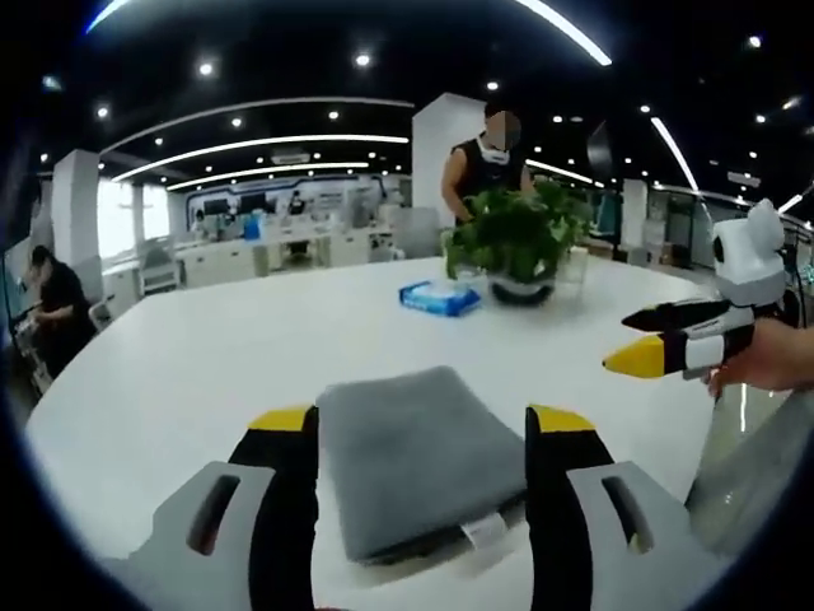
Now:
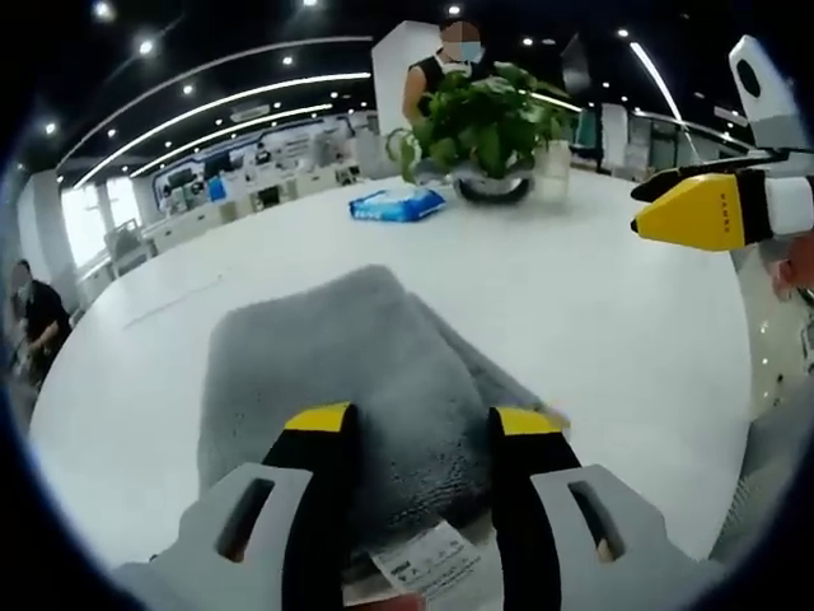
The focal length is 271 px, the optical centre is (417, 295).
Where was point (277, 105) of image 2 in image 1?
[317, 155]
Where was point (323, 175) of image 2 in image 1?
[357, 237]
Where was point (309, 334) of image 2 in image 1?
[408, 409]
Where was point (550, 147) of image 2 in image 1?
[571, 255]
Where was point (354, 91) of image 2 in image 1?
[391, 154]
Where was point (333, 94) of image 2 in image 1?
[371, 154]
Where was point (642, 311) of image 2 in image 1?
[622, 401]
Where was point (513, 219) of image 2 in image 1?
[535, 318]
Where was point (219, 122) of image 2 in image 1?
[260, 161]
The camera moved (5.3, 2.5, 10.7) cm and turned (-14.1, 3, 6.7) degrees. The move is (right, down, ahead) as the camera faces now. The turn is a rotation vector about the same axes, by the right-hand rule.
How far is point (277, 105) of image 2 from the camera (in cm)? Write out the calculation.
Same point in image 1: (317, 155)
Lens distortion: too large to triangulate
Depth ~ 411.3 cm
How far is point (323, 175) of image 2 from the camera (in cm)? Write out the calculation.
Same point in image 1: (357, 237)
Lens distortion: too large to triangulate
Depth ~ 237.6 cm
